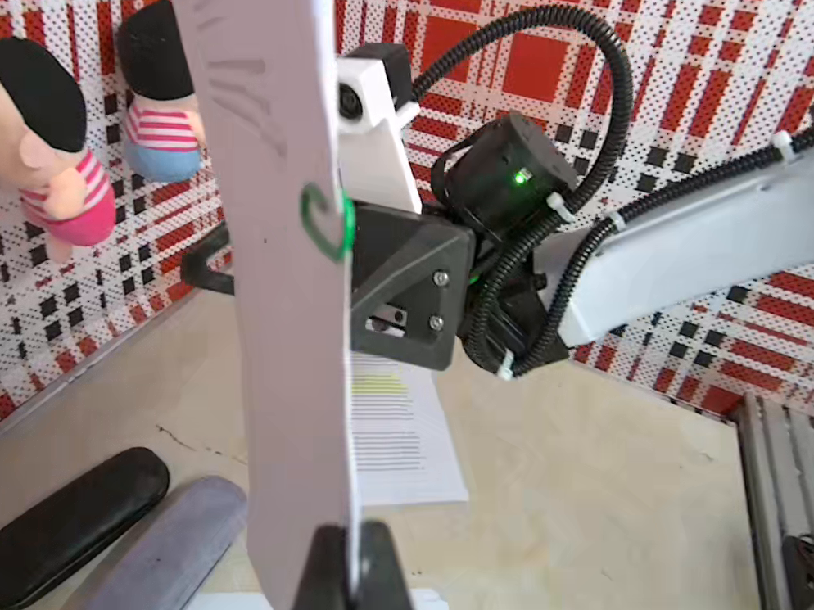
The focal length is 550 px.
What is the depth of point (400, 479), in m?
0.577
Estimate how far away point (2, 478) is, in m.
0.535
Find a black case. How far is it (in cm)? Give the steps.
Location: (41, 548)
Edge pixels: (49, 496), (94, 558)
Apparent size = sqrt((94 - 49)^2 + (558 - 496)^2) = 77 px
Actual size ≈ 6.4 cm
Depth = focal length * actual size / apparent size = 550 * 6.4 / 77 = 45.7 cm
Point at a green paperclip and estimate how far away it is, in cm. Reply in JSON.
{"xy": [336, 251], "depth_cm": 8.2}
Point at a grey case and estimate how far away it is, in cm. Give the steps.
Location: (161, 571)
Edge pixels: (130, 546), (194, 594)
Apparent size = sqrt((194 - 130)^2 + (594 - 546)^2) = 80 px
Actual size ≈ 6.3 cm
Depth = focal length * actual size / apparent size = 550 * 6.3 / 80 = 43.3 cm
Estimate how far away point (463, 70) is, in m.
0.731
